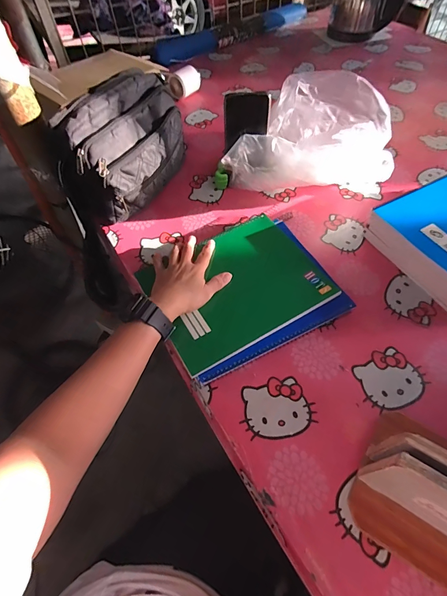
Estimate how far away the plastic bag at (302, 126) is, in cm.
61.2
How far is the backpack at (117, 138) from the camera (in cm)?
58.1
